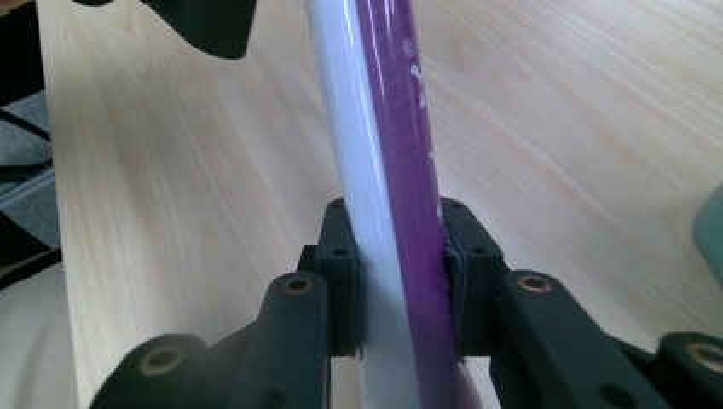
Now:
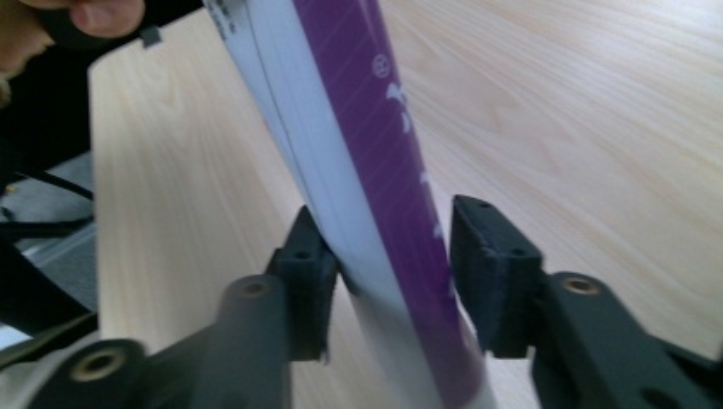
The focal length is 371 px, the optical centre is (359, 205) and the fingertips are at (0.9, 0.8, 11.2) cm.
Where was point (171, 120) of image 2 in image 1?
[130, 47]
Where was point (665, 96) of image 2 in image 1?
[618, 40]
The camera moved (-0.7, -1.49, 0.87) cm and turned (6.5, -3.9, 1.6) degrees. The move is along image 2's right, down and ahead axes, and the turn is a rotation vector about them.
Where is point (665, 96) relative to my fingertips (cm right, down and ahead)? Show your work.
Same point in image 1: (618, 40)
Lens distortion: small
With the camera's turn undone = (618, 40) rotated by (-6.5, 3.9, -1.6) degrees = (640, 74)
Shift in x = 640 - 665 = -25 px
Pixels from centre = 640 - 359 = 281 px
Depth = (focal length · move right - pixels from centre · move ahead) / shift = (371 · (-0.7) - 281 · 0.87) / (-25) = (-259.7 - 244.47) / (-25) = -504.17 / (-25) = 20.2 cm
Right of the camera ≈ 16.8 cm
Down from the camera ≈ -6.0 cm
Offset = (right, down, depth) - fingertips = (16.8, -6.0, 20.2) - (0.9, 0.8, 11.2) = (15.9, -6.8, 9.0) cm
Between the fingers? no
